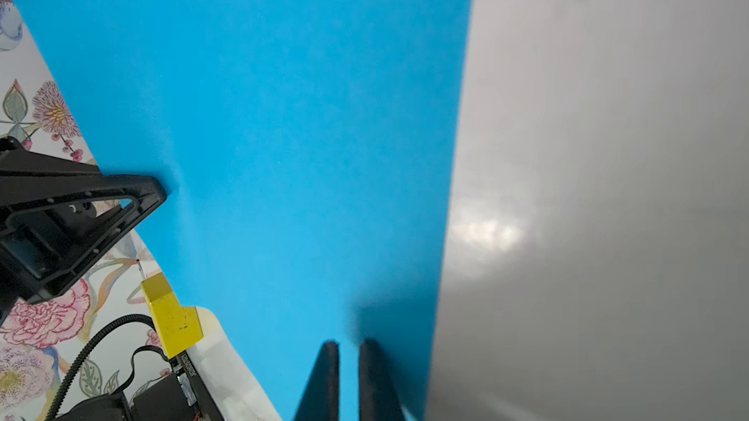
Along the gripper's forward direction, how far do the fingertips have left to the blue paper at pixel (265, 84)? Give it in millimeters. 21 mm.
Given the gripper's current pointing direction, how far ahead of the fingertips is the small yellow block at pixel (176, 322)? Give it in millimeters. 141 mm.
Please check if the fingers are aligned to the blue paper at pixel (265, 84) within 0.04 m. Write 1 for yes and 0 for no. 0
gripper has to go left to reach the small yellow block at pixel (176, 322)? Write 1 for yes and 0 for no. 1
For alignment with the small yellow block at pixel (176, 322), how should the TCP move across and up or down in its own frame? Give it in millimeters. 134 mm left, then 153 mm down.
